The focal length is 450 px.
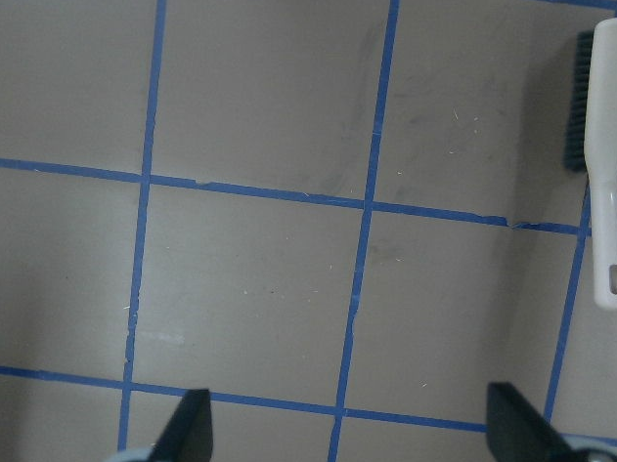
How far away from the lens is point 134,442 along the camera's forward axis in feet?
1.735

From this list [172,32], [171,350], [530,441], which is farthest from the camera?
[171,350]

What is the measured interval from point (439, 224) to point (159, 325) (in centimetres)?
33.2

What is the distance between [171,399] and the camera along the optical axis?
523mm

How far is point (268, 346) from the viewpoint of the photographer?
0.514m

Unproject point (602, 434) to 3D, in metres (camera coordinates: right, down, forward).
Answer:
(0.341, 0.236, 0.519)

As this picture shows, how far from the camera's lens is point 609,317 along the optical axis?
0.504 m

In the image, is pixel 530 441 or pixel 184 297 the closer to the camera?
pixel 530 441

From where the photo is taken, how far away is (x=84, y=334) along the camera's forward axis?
1.693 feet

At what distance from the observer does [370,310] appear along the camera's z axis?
1.667 feet

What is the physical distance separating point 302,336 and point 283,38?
32.4 cm

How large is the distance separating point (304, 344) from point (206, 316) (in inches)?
4.51

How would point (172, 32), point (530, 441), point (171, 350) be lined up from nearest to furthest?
1. point (530, 441)
2. point (172, 32)
3. point (171, 350)

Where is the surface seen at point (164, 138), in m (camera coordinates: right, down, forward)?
(-0.155, -0.100, 0.491)

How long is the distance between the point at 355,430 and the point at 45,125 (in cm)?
48.4

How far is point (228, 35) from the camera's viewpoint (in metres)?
0.479

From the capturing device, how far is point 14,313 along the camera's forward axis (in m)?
0.515

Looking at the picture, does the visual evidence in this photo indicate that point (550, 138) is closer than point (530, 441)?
No

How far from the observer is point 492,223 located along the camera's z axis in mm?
496

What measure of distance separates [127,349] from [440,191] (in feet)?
1.288

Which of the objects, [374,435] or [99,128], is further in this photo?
[374,435]

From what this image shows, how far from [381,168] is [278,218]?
0.125 m

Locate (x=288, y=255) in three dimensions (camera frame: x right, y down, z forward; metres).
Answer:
(-0.022, 0.027, 0.503)
